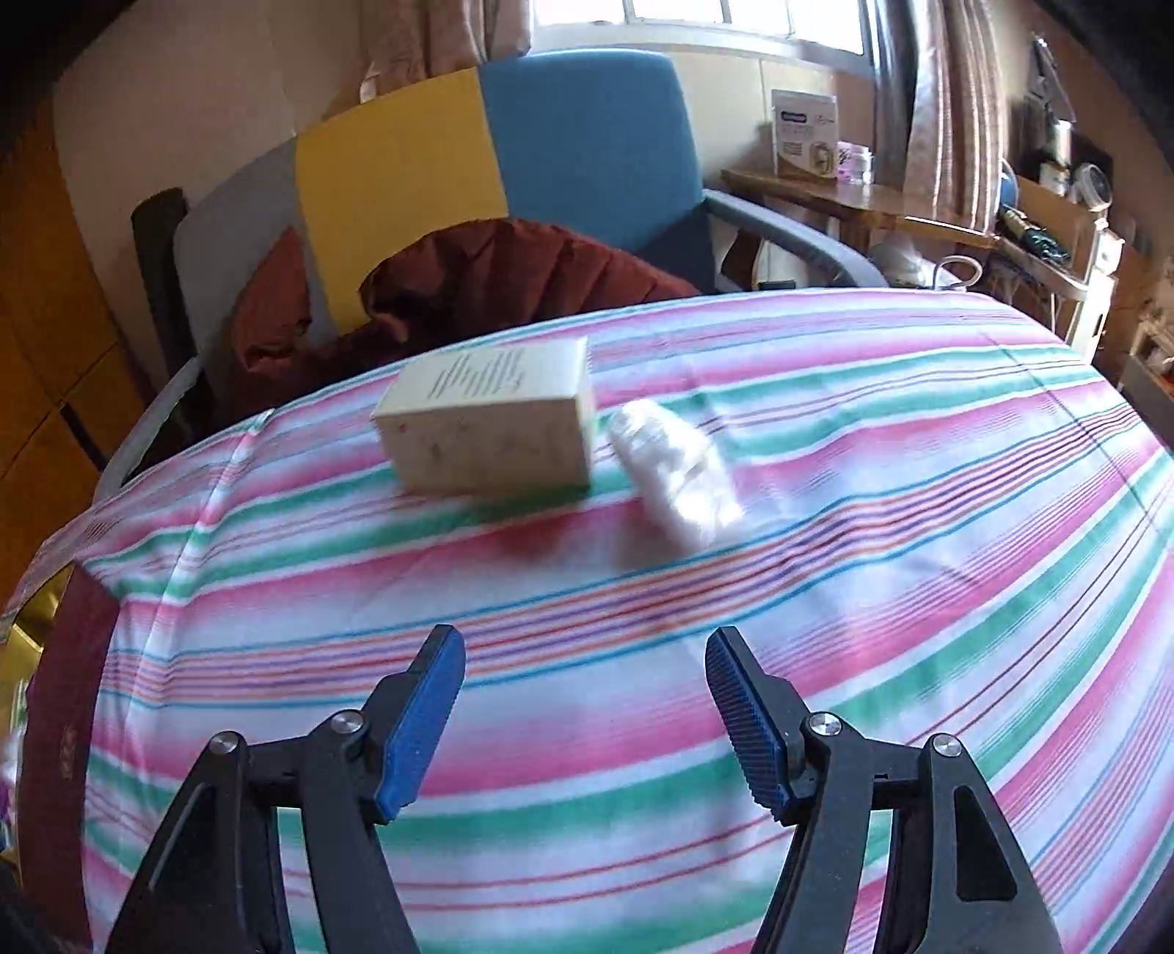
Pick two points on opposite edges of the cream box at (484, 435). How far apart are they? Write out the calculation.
Physical size ≈ 7.4 cm
Opposite edges: (480, 344), (488, 495)
Size in the image = √((488 − 480)² + (495 − 344)²) = 151 px
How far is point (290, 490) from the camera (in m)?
0.238
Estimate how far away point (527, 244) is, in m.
0.411
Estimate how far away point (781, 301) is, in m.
0.319
